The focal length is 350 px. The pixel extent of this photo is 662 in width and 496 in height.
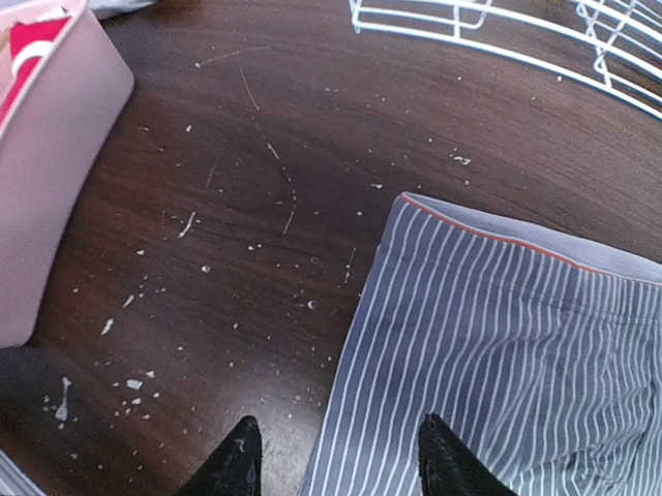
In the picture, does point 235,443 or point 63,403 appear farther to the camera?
point 63,403

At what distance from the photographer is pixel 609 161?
0.176m

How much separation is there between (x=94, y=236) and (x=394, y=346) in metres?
0.191

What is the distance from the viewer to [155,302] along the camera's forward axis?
0.175 metres

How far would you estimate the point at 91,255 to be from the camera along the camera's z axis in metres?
0.184

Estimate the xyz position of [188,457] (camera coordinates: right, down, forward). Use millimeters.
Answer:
(-80, 115, 155)

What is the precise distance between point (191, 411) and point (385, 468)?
104 millimetres

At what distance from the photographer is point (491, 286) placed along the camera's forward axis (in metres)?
0.166

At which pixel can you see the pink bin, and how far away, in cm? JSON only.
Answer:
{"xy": [52, 175], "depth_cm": 16.1}

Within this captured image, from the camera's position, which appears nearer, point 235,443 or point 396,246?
point 235,443

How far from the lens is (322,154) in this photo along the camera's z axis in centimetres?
18.8

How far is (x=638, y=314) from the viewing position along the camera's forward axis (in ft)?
0.506

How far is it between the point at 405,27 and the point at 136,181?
20.5 centimetres

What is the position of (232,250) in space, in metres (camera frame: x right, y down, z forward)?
(-0.054, 0.003, 0.179)

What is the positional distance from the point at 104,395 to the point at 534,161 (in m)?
0.289

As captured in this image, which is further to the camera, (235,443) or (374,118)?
(374,118)

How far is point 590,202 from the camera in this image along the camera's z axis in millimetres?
171

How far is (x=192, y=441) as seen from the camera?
0.157 m
